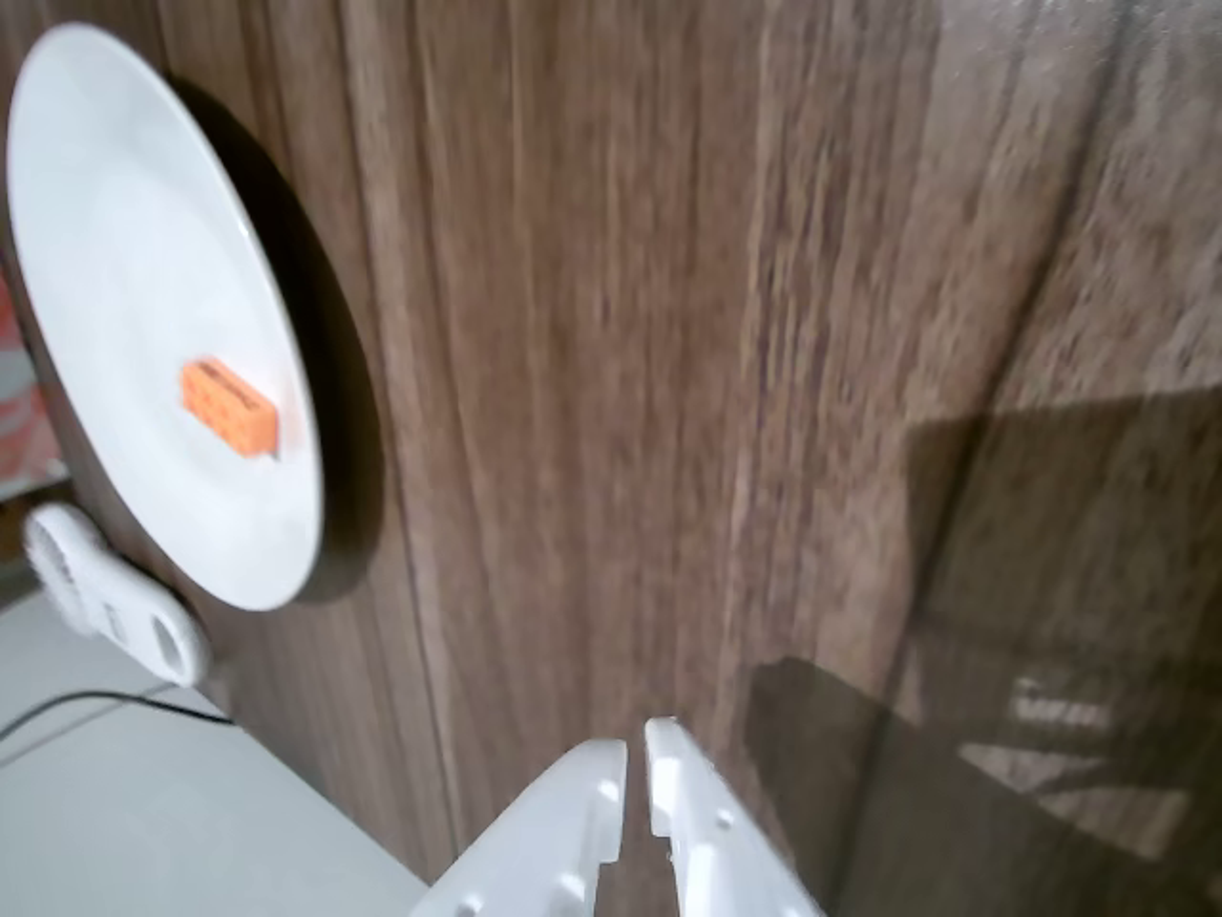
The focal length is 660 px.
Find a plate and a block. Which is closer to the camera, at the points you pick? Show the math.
Plate: pixel (113, 232), depth ≈ 24.7 cm
Block: pixel (230, 409), depth ≈ 22.1 cm
Comparison: 22.1 < 24.7
Closer to the camera: block
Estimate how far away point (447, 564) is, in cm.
20.4
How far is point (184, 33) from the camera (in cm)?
19.8
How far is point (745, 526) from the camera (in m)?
0.133
